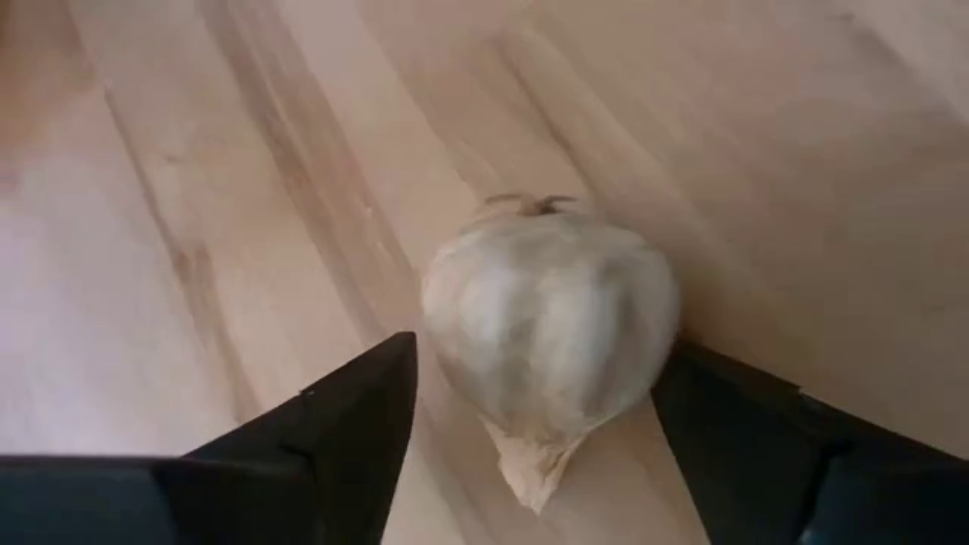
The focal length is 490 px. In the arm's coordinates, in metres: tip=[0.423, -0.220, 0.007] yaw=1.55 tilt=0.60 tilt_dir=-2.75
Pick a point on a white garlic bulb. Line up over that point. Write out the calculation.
White garlic bulb: at (553, 295)
Where the gripper would land: (533, 363)
Gap right in the image ≈ 0.009 m
Gap up in the image ≈ 0.010 m
Image right, in the arm's axes = (cos(yaw), sin(yaw)) = (cos(1.55), sin(1.55)) = (0.021, 1.000)
Image up, in the arm's axes = (-sin(yaw), cos(yaw)) = (-1.000, 0.021)
Move = gap right × image right + gap up × image up = 0.009 × (0.021, 1.000) + 0.010 × (-1.000, 0.021) = (-0.010, 0.009) m
New position = tip + move = (0.423, -0.220) + (-0.010, 0.009) = (0.413, -0.211) m
Length of the move = √((-0.010)² + 0.009²) = 0.013 m
Lined up already (within 0.02 m)? 0.013 < 0.02, so yes
